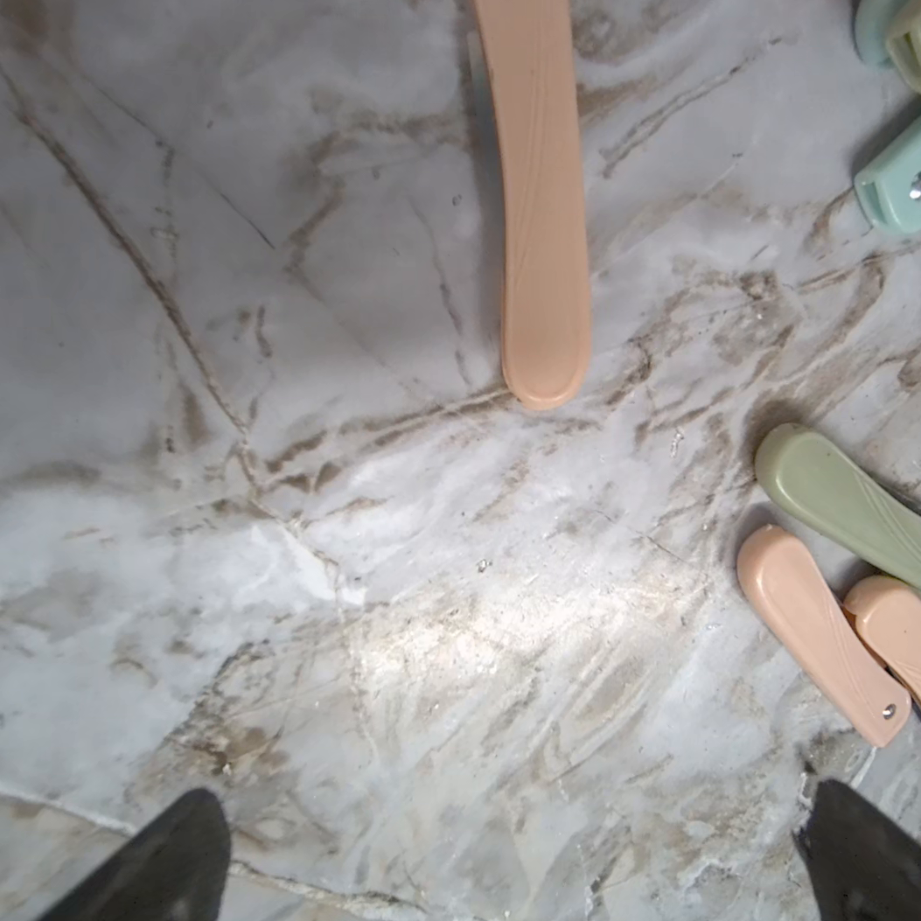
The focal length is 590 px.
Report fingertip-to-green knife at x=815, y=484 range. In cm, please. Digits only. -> 12.6
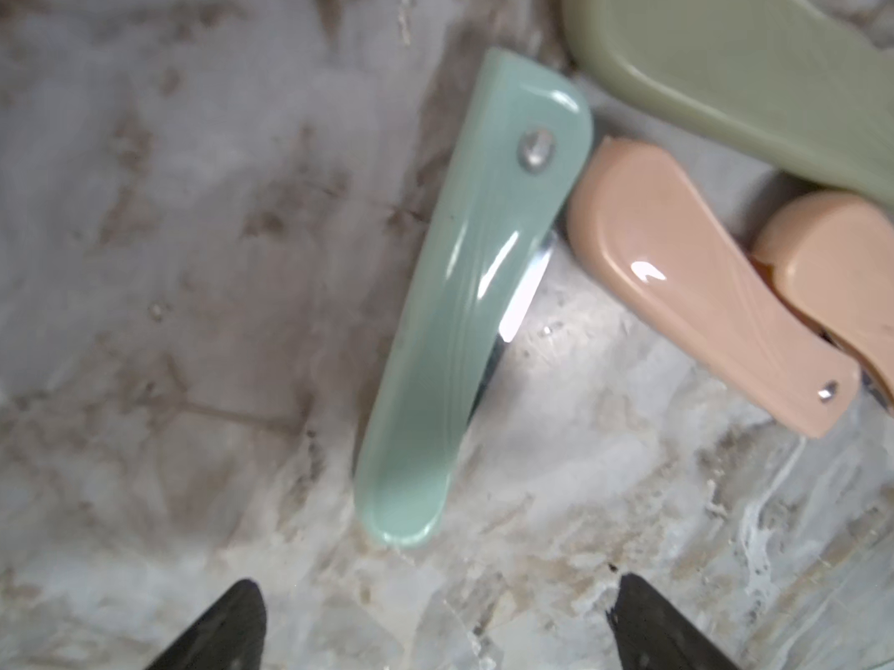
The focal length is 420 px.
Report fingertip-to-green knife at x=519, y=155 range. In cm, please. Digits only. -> 8.8
